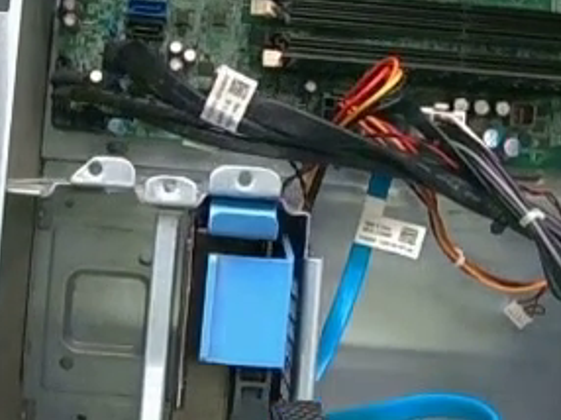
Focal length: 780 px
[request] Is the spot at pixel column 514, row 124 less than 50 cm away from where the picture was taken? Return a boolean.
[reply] True
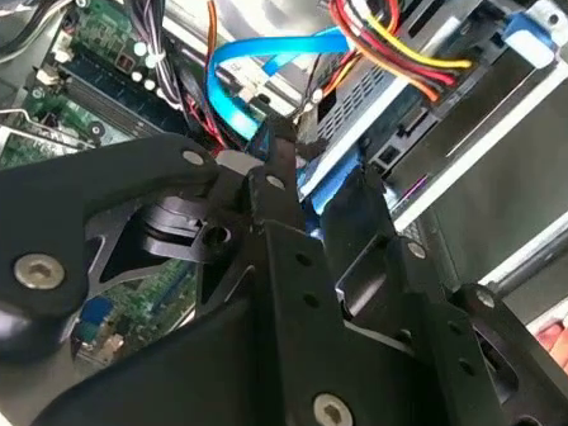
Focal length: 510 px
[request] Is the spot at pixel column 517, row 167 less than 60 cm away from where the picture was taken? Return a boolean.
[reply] True
